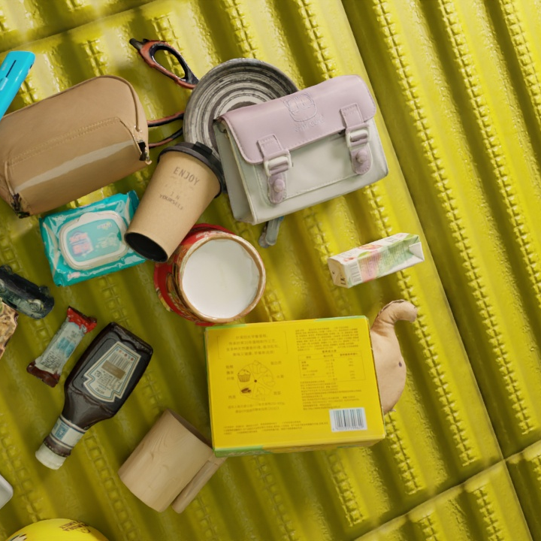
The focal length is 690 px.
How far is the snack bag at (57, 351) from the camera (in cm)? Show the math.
Edge pixels: (83, 313), (39, 378)
True span ≈ 10.0 cm
Apparent span = √((83 − 39)² + (378 − 313)²) = 78 px
Distance = focal length × true span / apparent span = 690 × 10.0 / 78 = 88.5 cm
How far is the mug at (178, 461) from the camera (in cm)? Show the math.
Edge pixels: (197, 430), (139, 500)
True span ≈ 11.8 cm
Apparent span = √((197 − 139)² + (500 − 430)²) = 91 px
Distance = focal length × true span / apparent span = 690 × 11.8 / 91 = 89.5 cm
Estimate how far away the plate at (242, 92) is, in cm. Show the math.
Edge pixels: (185, 140), (272, 65)
True span ≈ 15.3 cm
Apparent span = √((272 − 185)² + (140 − 65)²) = 115 px
Distance = focal length × true span / apparent span = 690 × 15.3 / 115 = 91.8 cm
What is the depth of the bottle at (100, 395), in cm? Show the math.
Edge pixels: (133, 333), (45, 465)
True span ≈ 20.3 cm
Apparent span = √((133 − 45)² + (465 − 333)²) = 159 px
Distance = focal length × true span / apparent span = 690 × 20.3 / 159 = 88.1 cm
